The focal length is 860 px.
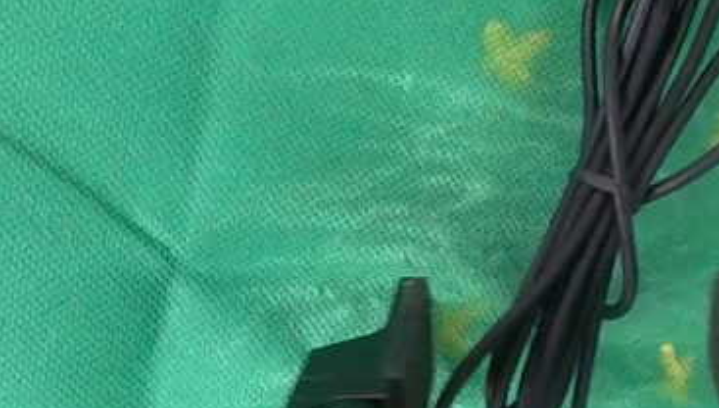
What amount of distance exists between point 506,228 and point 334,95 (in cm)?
4.4

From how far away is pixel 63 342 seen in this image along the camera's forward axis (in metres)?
0.17

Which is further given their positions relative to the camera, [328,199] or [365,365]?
[328,199]

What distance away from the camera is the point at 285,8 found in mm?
167

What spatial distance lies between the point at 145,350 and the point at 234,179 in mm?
37

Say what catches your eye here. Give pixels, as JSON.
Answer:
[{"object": "cord", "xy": [647, 101]}]

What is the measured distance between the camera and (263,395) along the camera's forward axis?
0.576 ft

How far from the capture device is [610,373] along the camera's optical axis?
185 mm

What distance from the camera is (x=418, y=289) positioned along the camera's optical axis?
0.15m

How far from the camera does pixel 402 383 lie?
0.402 ft

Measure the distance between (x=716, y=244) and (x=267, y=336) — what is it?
101 millimetres

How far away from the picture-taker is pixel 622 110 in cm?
16.3

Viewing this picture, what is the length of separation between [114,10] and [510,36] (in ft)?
0.24

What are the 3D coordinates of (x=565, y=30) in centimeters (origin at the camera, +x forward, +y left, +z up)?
(17.3, -4.2, 3.5)

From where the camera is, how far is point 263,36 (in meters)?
0.17

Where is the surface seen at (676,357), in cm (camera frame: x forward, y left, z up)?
(18.7, -7.3, -3.5)

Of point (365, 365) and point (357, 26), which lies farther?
point (357, 26)
